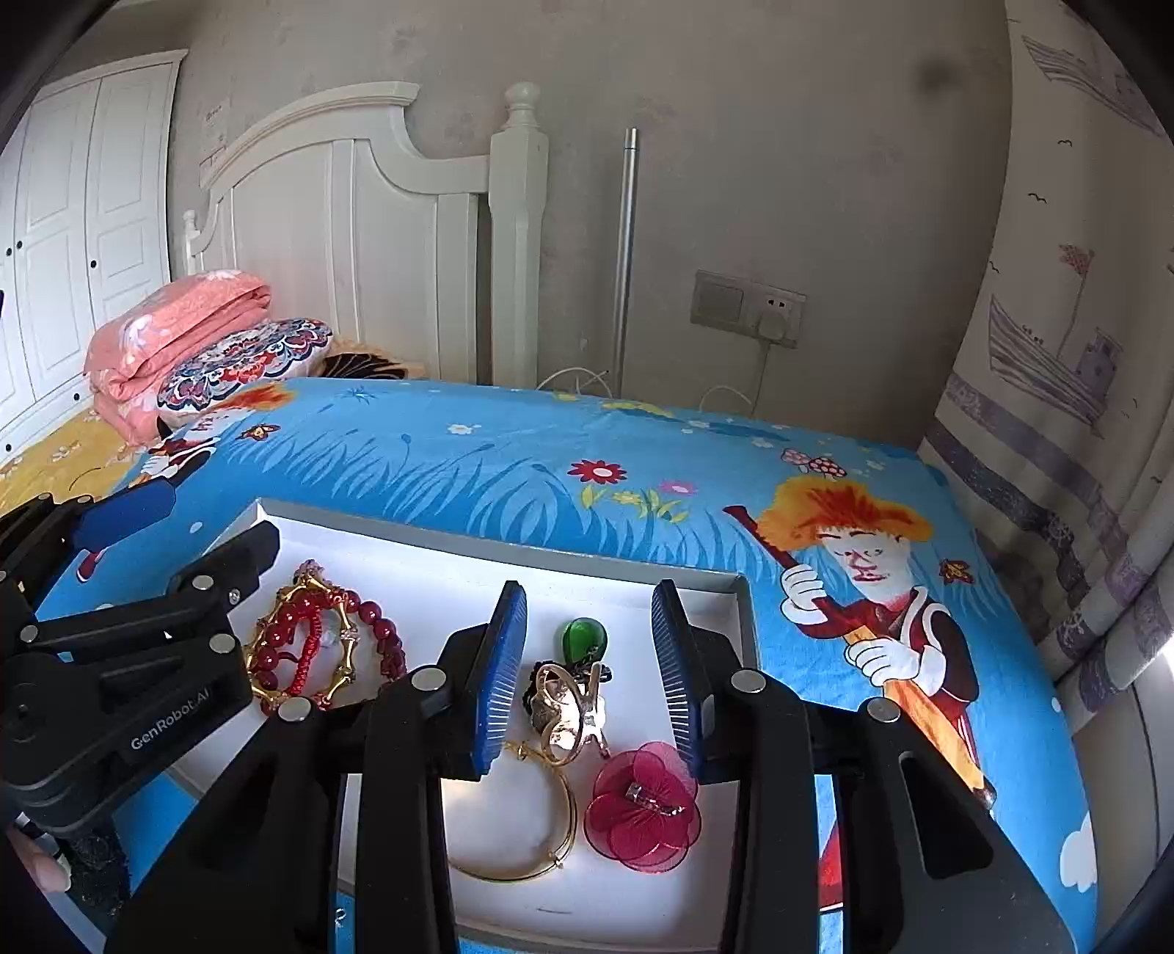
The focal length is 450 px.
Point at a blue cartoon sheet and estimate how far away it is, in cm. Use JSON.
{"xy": [850, 541], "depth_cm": 28.2}
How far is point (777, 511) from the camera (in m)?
0.31
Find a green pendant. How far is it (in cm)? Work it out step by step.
Location: (585, 637)
Edges: (561, 643), (607, 639)
Apparent span = √((607 − 561)² + (643 − 639)²) = 46 px
Physical span ≈ 2.1 cm
Depth = focal length × physical span ÷ apparent span = 450 × 2.1 ÷ 46 = 20.5 cm
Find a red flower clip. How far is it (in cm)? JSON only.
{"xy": [642, 820], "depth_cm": 12.0}
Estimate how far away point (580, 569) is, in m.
0.22
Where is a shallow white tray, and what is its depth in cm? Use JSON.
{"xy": [438, 584], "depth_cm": 22.2}
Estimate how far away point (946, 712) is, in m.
0.17
